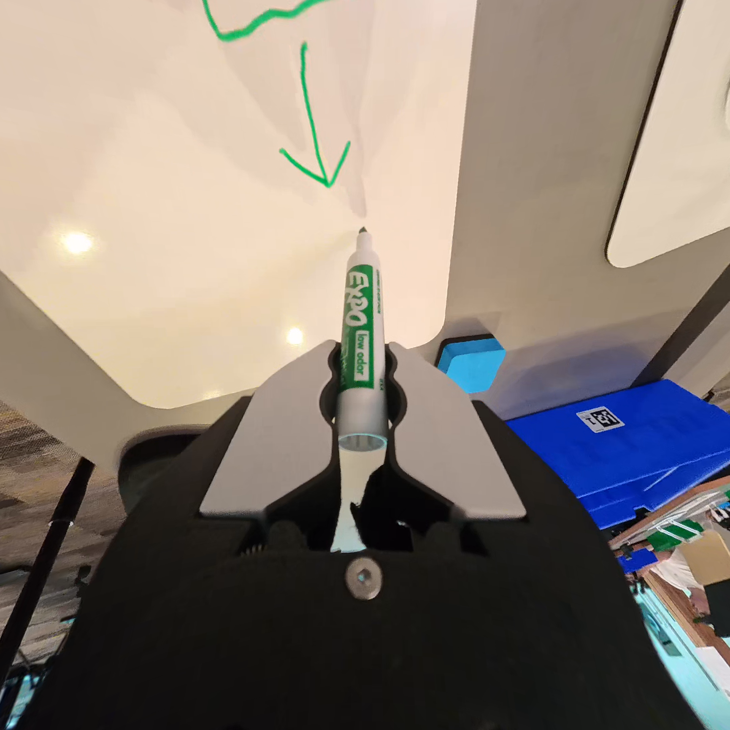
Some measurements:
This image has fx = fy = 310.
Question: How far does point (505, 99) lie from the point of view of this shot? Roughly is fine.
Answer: About 6 in from the camera.

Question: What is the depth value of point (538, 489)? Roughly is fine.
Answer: 3 in, roughly.

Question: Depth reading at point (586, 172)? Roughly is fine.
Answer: Roughly 7 in from the viewpoint.

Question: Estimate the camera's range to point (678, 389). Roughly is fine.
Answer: Maybe 15 in.

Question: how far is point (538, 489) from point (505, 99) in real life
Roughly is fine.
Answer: Straight line: 7 in.

